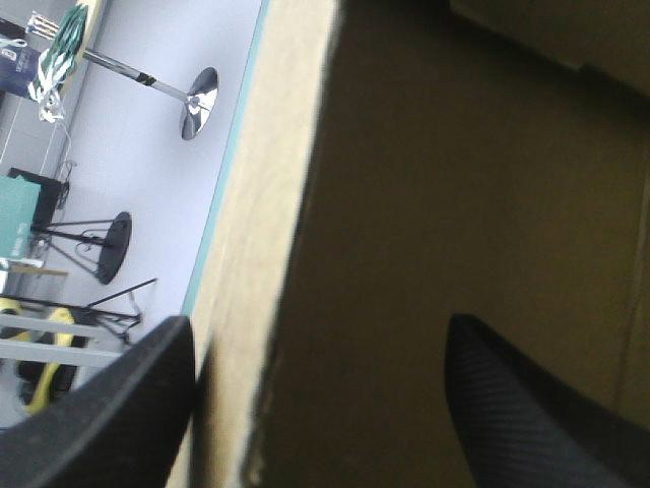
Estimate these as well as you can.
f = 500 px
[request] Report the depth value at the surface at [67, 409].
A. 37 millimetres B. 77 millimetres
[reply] B
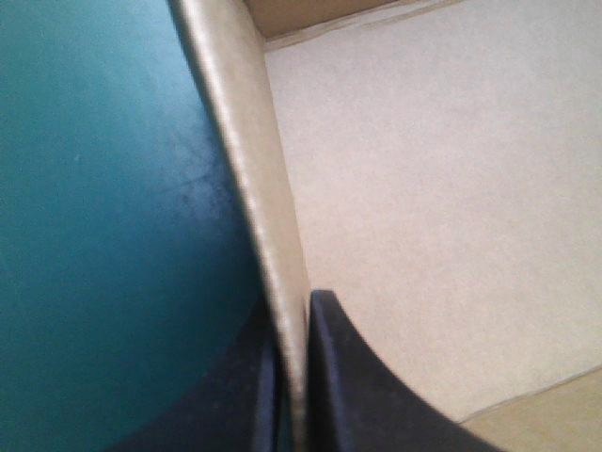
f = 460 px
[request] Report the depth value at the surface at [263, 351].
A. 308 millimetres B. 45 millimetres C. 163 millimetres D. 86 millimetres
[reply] D
